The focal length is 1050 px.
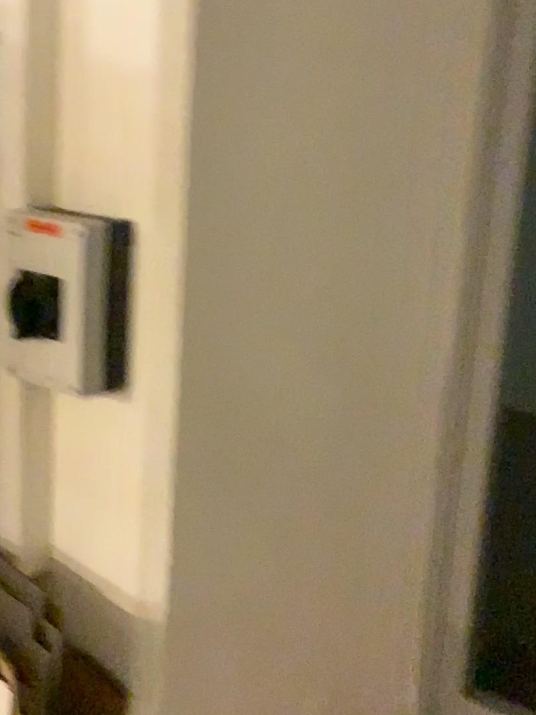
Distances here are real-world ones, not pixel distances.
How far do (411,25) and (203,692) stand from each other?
3.56 feet

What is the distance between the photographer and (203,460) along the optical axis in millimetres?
1501

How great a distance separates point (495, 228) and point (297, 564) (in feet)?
2.38

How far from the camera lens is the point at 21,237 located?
1.59 meters

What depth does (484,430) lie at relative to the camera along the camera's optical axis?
82.1 inches

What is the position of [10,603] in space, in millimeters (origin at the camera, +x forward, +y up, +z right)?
(1479, -344, -360)

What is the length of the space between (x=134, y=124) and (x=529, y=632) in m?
1.66

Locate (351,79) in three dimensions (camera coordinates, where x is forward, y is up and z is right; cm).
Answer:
(157, 42, 13)

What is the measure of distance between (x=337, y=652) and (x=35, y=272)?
2.90ft

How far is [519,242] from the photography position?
294cm

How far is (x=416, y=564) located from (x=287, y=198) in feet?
2.93

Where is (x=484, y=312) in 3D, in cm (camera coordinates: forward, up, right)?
(200, 9, 41)

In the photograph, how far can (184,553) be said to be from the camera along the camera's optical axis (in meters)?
1.52

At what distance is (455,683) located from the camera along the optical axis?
7.33 feet

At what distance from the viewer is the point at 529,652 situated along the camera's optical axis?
8.27 feet

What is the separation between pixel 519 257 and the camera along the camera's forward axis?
2934 mm

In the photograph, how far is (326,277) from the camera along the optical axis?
1632mm

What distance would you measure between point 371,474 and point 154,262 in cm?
65
